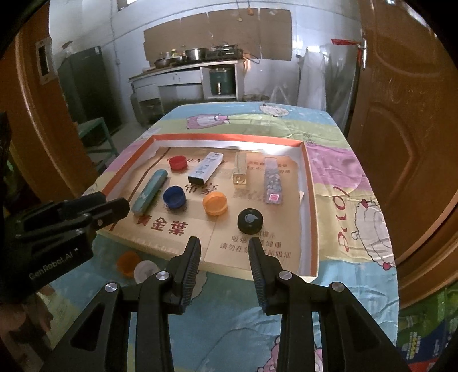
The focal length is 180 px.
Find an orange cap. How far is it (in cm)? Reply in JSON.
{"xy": [215, 202], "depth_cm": 21.7}
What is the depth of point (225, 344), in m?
0.117
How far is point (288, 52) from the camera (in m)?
1.330
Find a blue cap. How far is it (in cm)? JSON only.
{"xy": [174, 197], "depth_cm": 22.9}
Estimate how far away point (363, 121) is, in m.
0.641
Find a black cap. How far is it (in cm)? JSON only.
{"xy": [250, 220], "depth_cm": 19.5}
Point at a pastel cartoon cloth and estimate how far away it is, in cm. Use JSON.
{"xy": [223, 332], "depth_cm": 12.6}
